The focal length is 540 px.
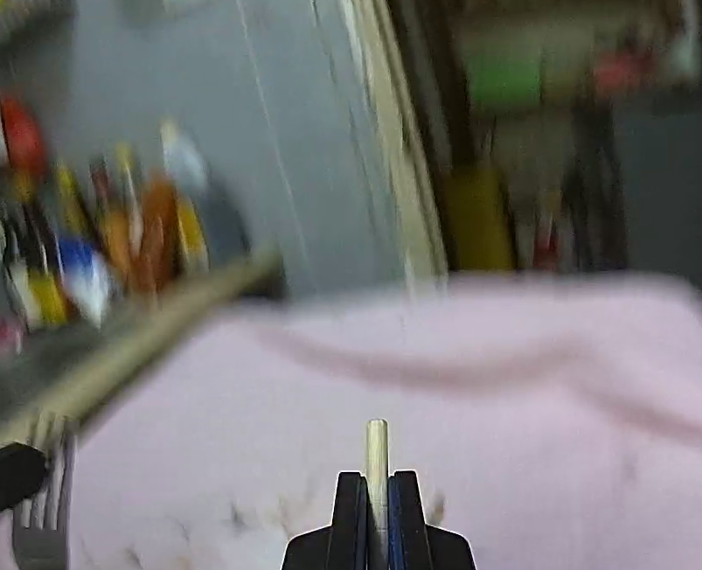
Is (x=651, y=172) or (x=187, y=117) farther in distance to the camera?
(x=651, y=172)

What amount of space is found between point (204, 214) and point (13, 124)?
1.676 ft

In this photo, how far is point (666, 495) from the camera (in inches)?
7.87

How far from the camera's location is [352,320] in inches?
17.96

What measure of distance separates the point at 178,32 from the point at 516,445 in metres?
0.848

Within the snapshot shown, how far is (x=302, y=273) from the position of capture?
91.2cm

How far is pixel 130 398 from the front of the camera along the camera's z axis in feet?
1.514

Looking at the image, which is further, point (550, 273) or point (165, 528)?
point (550, 273)

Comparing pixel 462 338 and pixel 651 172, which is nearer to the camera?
pixel 462 338

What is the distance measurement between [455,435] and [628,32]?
6.404ft

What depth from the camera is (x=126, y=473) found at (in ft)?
1.133

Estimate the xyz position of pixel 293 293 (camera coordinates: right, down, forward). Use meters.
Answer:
(-0.100, 0.014, 0.930)

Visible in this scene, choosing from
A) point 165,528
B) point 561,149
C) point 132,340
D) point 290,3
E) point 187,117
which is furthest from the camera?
point 561,149

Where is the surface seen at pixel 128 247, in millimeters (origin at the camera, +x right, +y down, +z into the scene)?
(-373, -69, 854)

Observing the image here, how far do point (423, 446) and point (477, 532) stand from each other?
0.080 metres

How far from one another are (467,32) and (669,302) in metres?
1.792

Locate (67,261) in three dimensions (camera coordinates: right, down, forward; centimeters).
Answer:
(-47.7, -5.0, 82.0)

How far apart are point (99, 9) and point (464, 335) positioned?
3.047 ft

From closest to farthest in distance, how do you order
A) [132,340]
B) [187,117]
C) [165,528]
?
[165,528]
[132,340]
[187,117]

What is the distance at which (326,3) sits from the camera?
0.740 meters

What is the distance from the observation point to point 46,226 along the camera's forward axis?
820mm

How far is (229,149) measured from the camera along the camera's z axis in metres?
0.870

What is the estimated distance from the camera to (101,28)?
85.9cm
